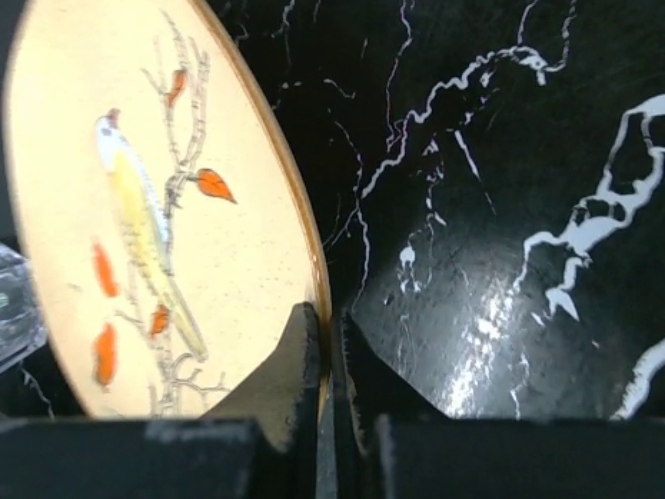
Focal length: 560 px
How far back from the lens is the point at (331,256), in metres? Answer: 0.227 metres.
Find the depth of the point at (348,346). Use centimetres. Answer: 10.8 centimetres.
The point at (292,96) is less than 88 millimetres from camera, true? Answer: No.
